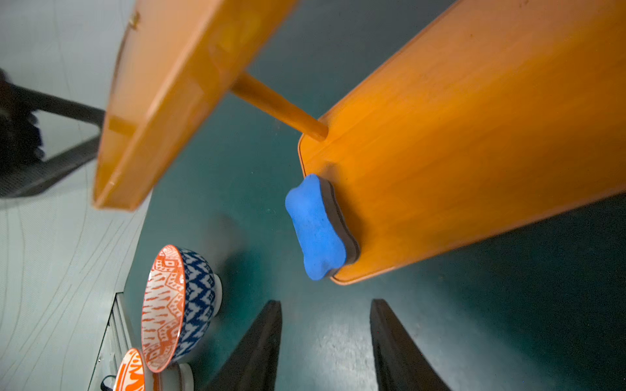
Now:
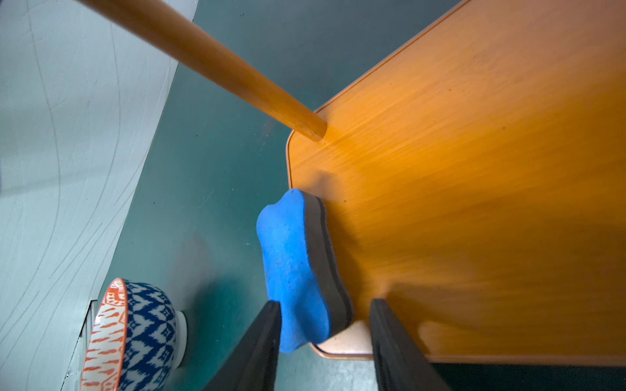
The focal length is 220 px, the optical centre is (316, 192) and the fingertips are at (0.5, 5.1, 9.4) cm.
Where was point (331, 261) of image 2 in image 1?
[341, 218]
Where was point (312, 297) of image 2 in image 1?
[332, 241]
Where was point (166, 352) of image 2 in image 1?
[210, 311]
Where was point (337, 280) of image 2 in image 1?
[346, 229]
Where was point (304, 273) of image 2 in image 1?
[325, 227]
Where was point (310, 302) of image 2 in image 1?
[331, 244]
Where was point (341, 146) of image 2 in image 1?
[340, 143]
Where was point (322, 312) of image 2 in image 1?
[340, 248]
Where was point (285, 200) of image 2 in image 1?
[305, 183]
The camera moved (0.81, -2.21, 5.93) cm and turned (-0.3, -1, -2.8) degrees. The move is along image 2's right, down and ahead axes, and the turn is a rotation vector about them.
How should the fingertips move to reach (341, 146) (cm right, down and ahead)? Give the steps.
Match in image 1: (340, 143)
Lens distortion: small, but non-square pixels can throw off triangulation
Depth by eye ~ 13.9 cm
Right of the camera ~ 1.6 cm
Down from the camera ~ -2.7 cm
Offset = (right, down, depth) - fingertips = (1.6, -2.7, 13.9) - (0.5, 5.1, 9.4) = (1.1, -7.8, 4.5) cm
If I closed now, would that point be between the fingertips? no
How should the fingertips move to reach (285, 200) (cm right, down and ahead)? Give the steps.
Match in image 1: (305, 183)
Lens distortion: small, but non-square pixels can throw off triangulation
Depth by eye ~ 13.0 cm
Right of the camera = (x - centre x) * depth / focal length = (285 - 316) * 13.0 / 220 = -1.8 cm
Down from the camera = (y - centre y) * depth / focal length = (200 - 192) * 13.0 / 220 = 0.5 cm
Offset = (right, down, depth) - fingertips = (-1.8, 0.5, 13.0) - (0.5, 5.1, 9.4) = (-2.3, -4.6, 3.6) cm
If I closed now, would that point be between the fingertips? no
